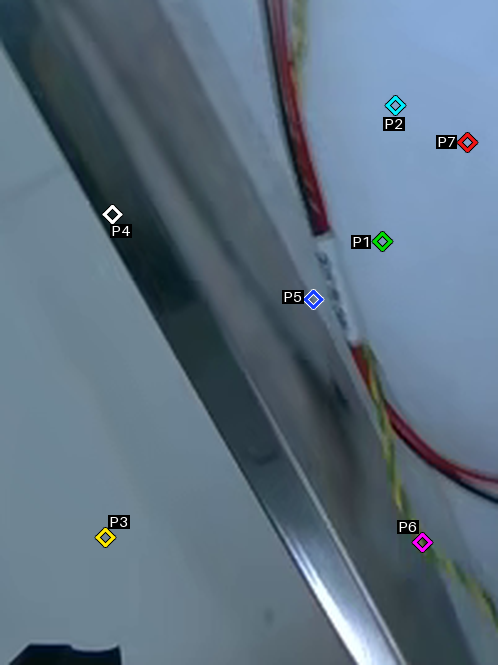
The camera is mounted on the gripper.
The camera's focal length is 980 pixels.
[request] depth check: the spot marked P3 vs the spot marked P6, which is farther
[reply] the spot marked P3
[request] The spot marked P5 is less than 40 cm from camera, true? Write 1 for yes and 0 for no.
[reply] 1
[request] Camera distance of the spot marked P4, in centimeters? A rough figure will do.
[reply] 18 cm
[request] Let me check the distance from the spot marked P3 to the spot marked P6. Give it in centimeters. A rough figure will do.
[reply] 9 cm
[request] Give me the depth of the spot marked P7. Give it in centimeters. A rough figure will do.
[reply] 18 cm
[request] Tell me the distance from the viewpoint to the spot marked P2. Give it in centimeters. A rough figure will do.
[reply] 18 cm
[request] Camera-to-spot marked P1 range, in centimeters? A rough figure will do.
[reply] 19 cm
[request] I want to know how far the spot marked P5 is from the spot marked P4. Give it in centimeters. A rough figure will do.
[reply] 5 cm
